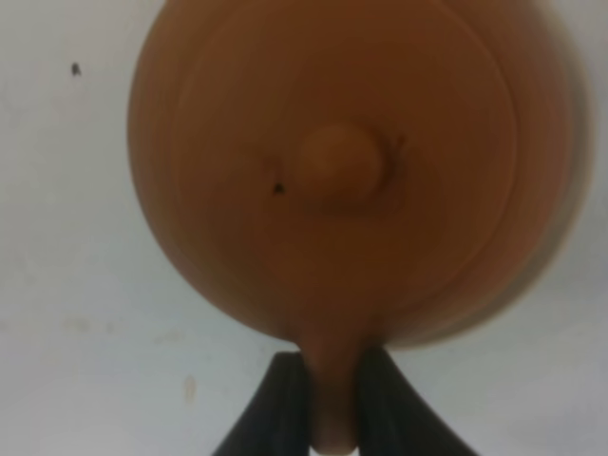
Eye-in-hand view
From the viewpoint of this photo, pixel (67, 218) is 0.172 m away.
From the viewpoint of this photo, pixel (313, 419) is 0.107 m away.
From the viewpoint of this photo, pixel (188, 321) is 0.174 m away.
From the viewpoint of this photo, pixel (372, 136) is 0.144 m away.
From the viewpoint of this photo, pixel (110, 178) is 0.169 m away.
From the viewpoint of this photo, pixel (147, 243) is 0.171 m away.
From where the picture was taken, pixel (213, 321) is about 0.173 m away.
